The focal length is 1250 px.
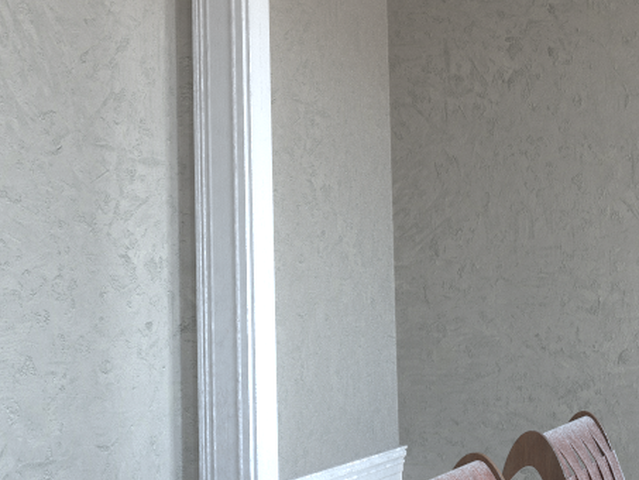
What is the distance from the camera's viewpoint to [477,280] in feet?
21.3

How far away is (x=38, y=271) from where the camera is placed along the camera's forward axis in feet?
12.1

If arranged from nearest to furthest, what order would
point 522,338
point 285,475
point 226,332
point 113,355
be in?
point 113,355 → point 226,332 → point 285,475 → point 522,338

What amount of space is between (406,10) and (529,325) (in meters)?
1.82

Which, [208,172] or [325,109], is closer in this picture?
[208,172]

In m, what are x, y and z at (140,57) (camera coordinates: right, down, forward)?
(-0.61, -0.62, 4.30)

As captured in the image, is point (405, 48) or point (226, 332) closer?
point (226, 332)

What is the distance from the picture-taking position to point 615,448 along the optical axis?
6.16 m

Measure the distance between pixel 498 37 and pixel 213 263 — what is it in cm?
273

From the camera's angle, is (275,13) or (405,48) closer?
(275,13)

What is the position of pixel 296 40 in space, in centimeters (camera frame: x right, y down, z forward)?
(-10, -89, 558)

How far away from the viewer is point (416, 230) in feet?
21.7

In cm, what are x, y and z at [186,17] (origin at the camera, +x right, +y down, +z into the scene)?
(-48, -80, 454)

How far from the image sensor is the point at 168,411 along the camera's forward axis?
14.3 ft

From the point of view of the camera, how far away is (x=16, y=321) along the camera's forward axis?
11.7ft

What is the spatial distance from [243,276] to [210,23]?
0.91 m

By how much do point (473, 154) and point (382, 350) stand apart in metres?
1.13

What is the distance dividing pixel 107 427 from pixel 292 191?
1.75 metres

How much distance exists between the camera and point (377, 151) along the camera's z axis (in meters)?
6.51

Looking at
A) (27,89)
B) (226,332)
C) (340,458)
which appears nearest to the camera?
(27,89)

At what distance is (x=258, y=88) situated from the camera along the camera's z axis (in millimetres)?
4485

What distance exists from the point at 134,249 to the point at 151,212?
6.9 inches

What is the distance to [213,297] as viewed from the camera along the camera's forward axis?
4398 millimetres
